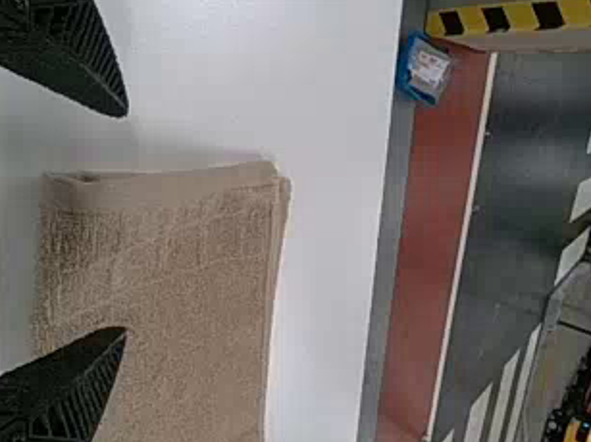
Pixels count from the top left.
The towel at pixel x=183, y=270 or pixel x=553, y=271, farther from camera?
Pixel x=553, y=271.
Is pixel x=170, y=331 nearer than 0.45 metres to the camera or not?
Yes
Pixel x=441, y=333 vs pixel x=203, y=220: is the first one farther from the camera?
Yes
What's the straight distance from pixel x=464, y=316 over to the towel at pixel x=183, y=270 in m?
The distance is about 3.59 metres.
Does pixel x=480, y=294 lie beyond 2 metres of the camera?
Yes
